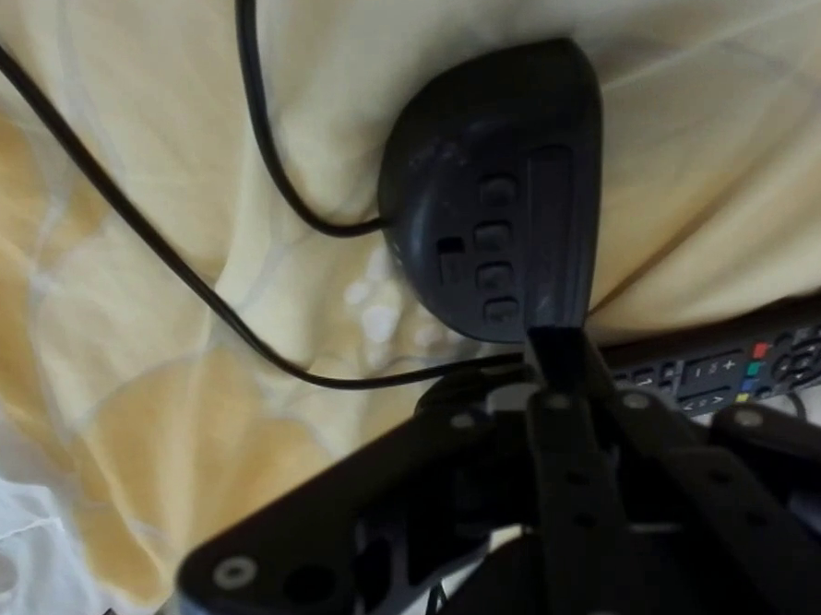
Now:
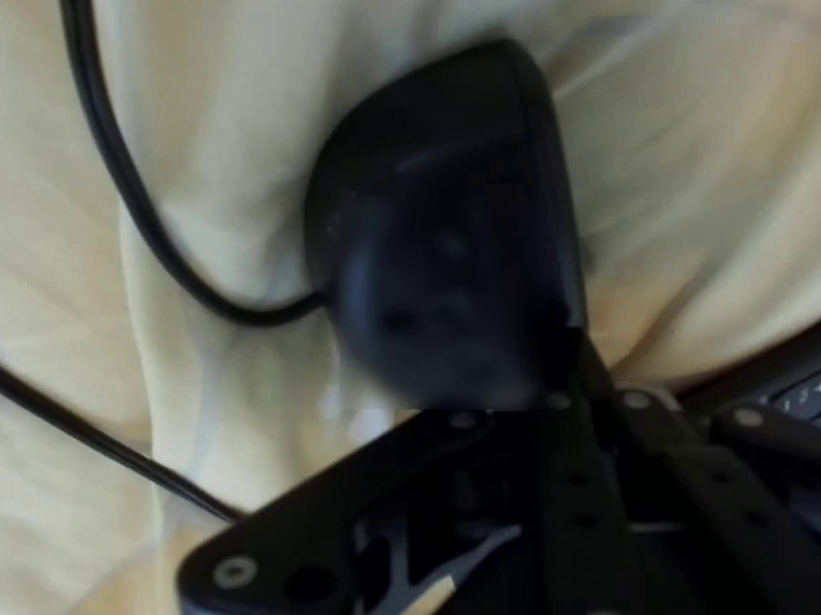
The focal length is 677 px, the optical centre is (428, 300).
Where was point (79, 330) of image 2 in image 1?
[185, 180]
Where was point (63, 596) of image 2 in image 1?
[117, 374]
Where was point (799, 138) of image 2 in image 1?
[761, 169]
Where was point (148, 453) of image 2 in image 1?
[212, 285]
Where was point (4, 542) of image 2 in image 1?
[88, 323]
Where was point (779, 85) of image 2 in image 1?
[755, 124]
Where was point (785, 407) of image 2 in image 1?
[696, 373]
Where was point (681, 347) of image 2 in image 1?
[636, 306]
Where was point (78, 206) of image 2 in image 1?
[210, 88]
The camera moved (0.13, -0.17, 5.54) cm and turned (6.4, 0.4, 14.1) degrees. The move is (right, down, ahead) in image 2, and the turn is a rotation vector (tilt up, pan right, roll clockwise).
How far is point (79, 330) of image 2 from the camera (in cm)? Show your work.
In image 1: (185, 180)
Lens distortion: small
Corrected for the turn = (185, 180) rotated by (-6.4, -0.4, -14.1) degrees = (169, 319)
Disparity in x = 169 - 79 = 90 px
Pixels from centre = 169 - 428 = -259 px
Depth = (focal length · move right - pixels from centre · move ahead) / disparity = (677 · 0.13 - (-259) · 5.54) / 90 = (88.01 - (-1434.86)) / 90 = 1522.87 / 90 = 16.9 cm
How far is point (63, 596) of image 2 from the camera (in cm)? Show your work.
In image 1: (117, 374)
Lens distortion: small
Corrected for the turn = (117, 374) rotated by (-6.4, -0.4, -14.1) degrees = (141, 528)
Disparity in x = 141 - 63 = 78 px
Pixels from centre = 141 - 428 = -287 px
Depth = (focal length · move right - pixels from centre · move ahead) / disparity = (677 · 0.13 - (-287) · 5.54) / 78 = (88.01 - (-1589.98)) / 78 = 1677.99 / 78 = 21.5 cm
